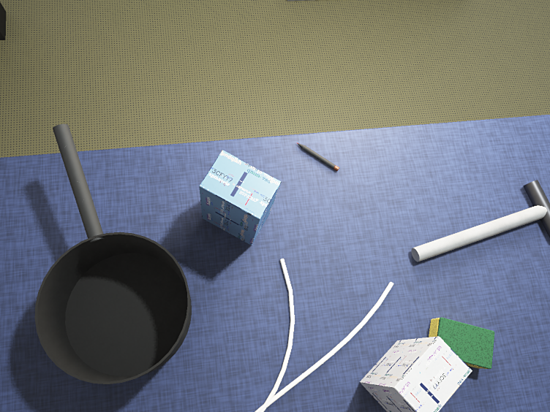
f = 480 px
the pot at (x=110, y=296) camera distance = 29 in.
the pen at (x=319, y=157) behind the spot at (x=132, y=356) (depth) = 5 in.
the box at (x=237, y=196) or the spot at (x=58, y=172) in front = The box at (x=237, y=196).
depth to the spot at (x=73, y=236) = 30 in.
nearest pick (the spot at (x=120, y=290), the spot at (x=74, y=74)) = The spot at (x=120, y=290).
